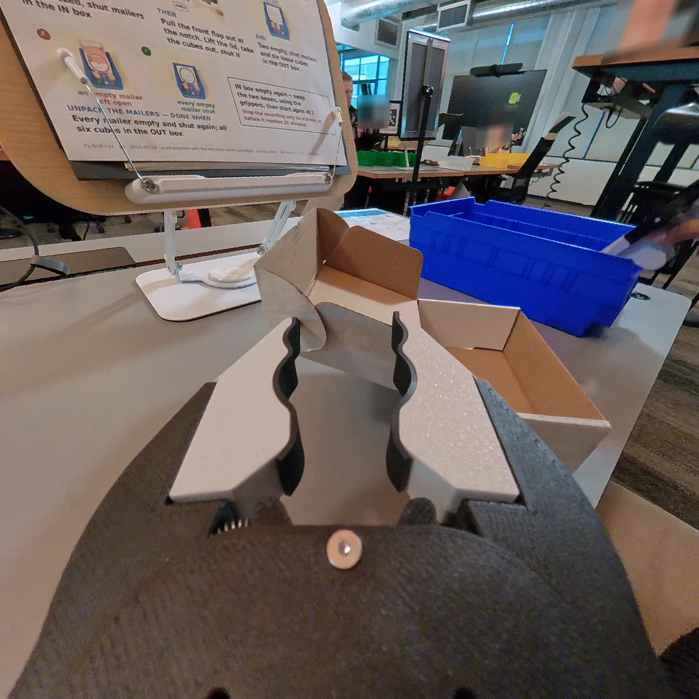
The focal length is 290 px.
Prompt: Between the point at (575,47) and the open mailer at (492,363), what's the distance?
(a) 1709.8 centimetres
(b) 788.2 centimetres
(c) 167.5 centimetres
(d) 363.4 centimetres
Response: b

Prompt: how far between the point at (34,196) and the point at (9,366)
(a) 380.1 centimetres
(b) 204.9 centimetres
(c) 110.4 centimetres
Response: b

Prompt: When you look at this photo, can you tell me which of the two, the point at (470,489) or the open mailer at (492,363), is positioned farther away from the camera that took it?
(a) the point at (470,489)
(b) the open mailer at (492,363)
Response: b

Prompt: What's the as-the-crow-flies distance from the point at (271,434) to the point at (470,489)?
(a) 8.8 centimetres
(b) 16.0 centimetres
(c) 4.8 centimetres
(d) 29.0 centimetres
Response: c

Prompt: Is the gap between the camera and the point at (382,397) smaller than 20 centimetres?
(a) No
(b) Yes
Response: a

